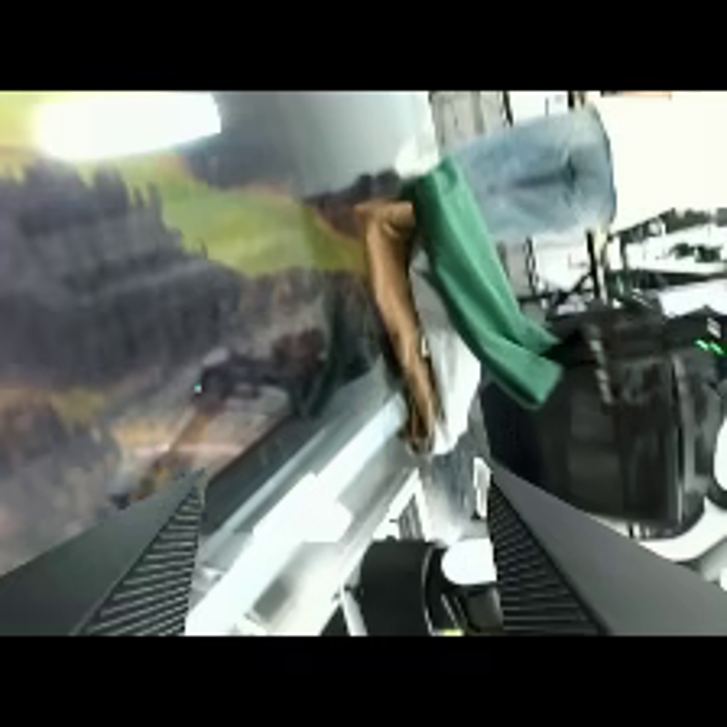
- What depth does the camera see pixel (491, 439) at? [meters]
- 1.886 meters
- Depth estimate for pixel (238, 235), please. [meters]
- 0.684 meters
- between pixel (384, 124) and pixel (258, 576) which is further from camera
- Pixel (384, 124)
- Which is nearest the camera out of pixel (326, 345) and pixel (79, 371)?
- Pixel (79, 371)
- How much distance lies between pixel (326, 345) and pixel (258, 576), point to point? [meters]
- 0.261 meters
